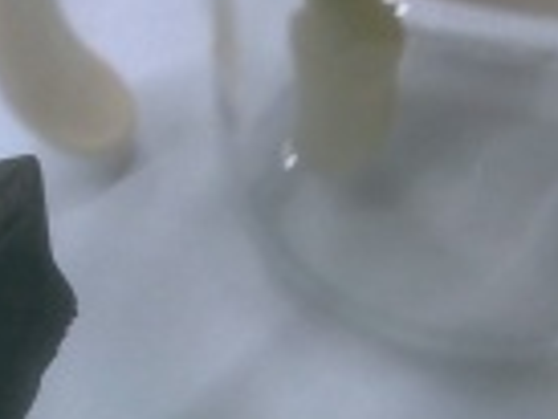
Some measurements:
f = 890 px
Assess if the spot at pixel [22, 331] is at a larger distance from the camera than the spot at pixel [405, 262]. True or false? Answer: False
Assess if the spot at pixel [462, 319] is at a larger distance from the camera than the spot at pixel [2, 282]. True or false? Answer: True
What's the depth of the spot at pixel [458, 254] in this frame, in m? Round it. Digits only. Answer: 0.15
